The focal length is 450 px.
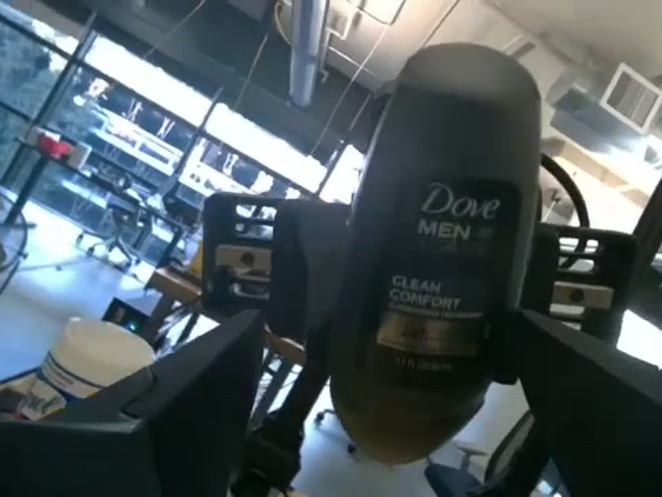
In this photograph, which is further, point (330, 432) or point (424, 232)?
point (330, 432)

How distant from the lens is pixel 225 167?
424.7cm

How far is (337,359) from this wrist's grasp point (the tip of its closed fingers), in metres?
0.016

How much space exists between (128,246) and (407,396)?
4.424m

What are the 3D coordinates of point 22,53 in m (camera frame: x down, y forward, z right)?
(-1.731, 4.089, -2.729)

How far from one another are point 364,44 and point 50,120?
288.9cm

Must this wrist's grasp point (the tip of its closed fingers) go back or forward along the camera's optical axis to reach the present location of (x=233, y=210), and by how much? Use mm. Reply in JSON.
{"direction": "forward", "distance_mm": 93}

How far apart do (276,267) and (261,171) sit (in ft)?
13.766

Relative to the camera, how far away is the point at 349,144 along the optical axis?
14.043ft

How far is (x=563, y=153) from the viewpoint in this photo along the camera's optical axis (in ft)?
11.928

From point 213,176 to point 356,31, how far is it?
1814 mm

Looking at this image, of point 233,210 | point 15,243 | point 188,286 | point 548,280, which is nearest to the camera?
point 548,280

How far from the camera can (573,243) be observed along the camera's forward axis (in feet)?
0.610

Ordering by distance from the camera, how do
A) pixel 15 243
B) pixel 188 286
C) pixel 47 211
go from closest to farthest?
pixel 188 286, pixel 15 243, pixel 47 211

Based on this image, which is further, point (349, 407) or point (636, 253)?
point (636, 253)

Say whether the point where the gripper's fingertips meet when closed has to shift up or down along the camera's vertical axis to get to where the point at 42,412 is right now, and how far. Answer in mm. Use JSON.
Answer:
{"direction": "down", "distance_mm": 149}

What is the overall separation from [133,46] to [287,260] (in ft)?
15.387

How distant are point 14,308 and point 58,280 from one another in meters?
0.719

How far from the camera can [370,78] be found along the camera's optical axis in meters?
4.299

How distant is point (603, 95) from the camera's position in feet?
8.809

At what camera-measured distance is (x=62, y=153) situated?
3.765 metres

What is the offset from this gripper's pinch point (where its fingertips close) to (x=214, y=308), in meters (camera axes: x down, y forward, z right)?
(0.007, 0.097, -0.069)

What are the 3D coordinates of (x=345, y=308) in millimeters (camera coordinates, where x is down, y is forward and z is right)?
(14, 107, 4)

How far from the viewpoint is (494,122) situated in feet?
0.291

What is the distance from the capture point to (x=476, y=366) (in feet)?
0.346

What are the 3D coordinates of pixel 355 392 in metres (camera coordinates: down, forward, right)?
(0.036, 0.110, 0.006)

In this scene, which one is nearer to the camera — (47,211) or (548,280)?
(548,280)
